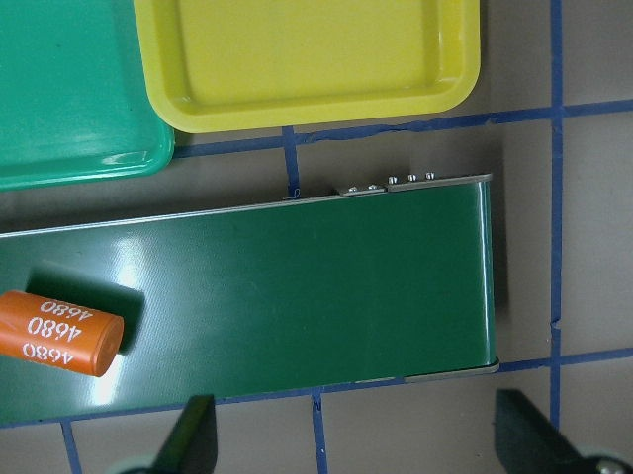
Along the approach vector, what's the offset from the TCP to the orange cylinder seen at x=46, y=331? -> around 0.173 meters
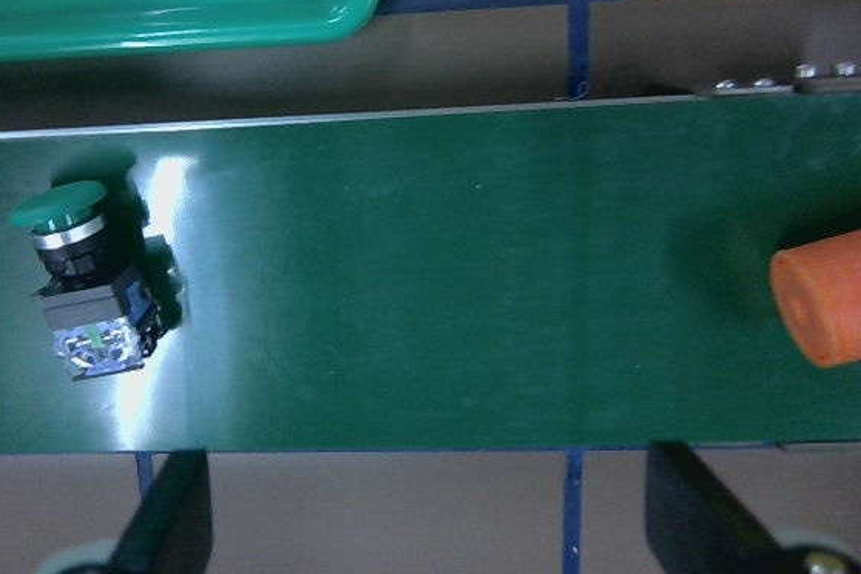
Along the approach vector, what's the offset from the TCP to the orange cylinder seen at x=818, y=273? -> around 0.091 meters
